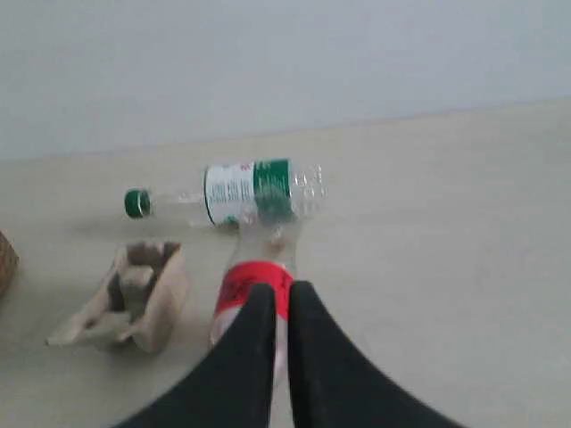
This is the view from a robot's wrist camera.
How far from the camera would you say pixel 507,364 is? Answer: 31.1cm
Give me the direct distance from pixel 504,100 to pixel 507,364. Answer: 43.5cm
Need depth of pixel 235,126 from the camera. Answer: 67.7cm
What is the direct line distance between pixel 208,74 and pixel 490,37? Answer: 38.4cm
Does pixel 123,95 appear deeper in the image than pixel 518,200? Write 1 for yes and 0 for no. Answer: 1
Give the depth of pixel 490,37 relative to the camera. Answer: 58.4cm
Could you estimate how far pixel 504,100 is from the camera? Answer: 62.9cm
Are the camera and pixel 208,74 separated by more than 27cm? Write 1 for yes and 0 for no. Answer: 1
